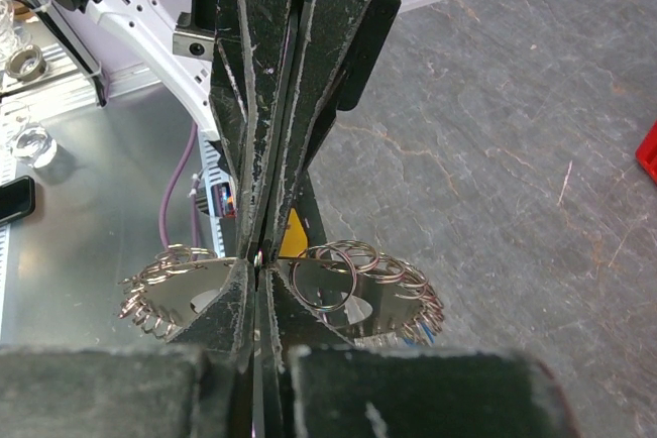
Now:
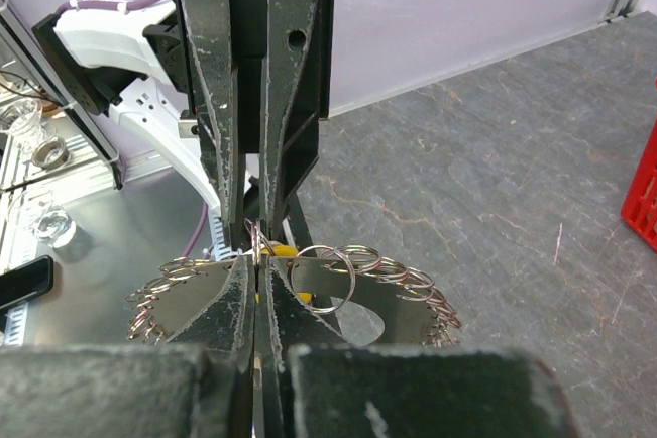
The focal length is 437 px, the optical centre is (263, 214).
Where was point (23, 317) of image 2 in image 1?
[6, 239]
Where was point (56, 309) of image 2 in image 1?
[39, 232]
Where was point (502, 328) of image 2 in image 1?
[497, 267]
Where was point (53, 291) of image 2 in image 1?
[36, 213]
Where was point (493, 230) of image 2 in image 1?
[498, 166]
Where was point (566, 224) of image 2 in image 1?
[576, 162]
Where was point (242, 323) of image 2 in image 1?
on the gripper
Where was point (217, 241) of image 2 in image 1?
[207, 166]
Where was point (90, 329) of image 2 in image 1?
[75, 254]
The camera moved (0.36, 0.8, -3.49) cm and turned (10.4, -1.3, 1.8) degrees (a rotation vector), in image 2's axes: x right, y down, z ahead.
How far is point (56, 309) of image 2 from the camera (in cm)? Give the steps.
Same point in image 1: (39, 232)
Lens distortion: small
With the camera's turn undone = (39, 232) rotated by (-10.4, 1.3, -1.8) degrees = (48, 319)
Disparity in y = 319 - 309 = 10 px
Pixels from centre = 319 - 214 = 105 px
Depth = (focal length * move down - pixels from centre * move ahead) / disparity = (437 * 0.8 - 105 * (-3.49)) / 10 = (349.6 - (-366.45)) / 10 = 716.05 / 10 = 71.6 cm
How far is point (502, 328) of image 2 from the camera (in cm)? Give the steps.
Same point in image 1: (497, 267)
Lens distortion: small
With the camera's turn undone = (497, 267) rotated by (-10.4, 1.3, -1.8) degrees = (522, 343)
Disparity in x = 522 - 502 = 20 px
Pixels from centre = 522 - 263 = 259 px
Depth = (focal length * move right - pixels from centre * move ahead) / disparity = (437 * 0.36 - 259 * (-3.49)) / 20 = (157.32 - (-903.91)) / 20 = 1061.23 / 20 = 53.1 cm
